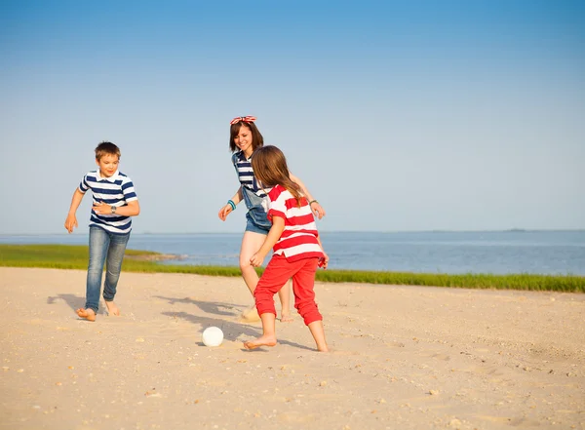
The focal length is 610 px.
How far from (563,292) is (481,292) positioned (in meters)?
1.76

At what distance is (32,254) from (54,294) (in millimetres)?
26234

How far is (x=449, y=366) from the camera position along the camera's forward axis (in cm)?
495

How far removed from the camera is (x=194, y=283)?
42.0 feet

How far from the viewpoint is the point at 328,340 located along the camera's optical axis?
606 cm

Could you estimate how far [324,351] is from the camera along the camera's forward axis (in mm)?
5305

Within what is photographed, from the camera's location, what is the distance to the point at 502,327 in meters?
7.55

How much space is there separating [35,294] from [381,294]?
5.70 m

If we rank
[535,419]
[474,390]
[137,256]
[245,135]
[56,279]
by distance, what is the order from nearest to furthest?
[535,419] < [474,390] < [245,135] < [56,279] < [137,256]

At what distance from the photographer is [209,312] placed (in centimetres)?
849

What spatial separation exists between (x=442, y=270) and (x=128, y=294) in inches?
919

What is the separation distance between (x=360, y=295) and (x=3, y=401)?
7.63 metres

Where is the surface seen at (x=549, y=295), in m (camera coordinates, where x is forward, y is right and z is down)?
(11.54, 4.86, 1.53)

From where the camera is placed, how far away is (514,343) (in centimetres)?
639

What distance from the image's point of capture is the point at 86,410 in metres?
3.48

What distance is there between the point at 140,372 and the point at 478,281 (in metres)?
10.5

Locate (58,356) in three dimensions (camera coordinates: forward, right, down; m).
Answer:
(4.79, -1.84, 1.11)

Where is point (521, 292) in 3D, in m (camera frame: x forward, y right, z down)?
(12.32, 4.61, 1.55)

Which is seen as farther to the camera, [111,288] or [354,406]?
[111,288]

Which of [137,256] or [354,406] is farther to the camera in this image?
[137,256]

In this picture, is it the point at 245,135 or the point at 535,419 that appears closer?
the point at 535,419

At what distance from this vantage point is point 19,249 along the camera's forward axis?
38.2 meters

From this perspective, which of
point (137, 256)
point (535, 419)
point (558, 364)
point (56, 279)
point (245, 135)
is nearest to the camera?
point (535, 419)
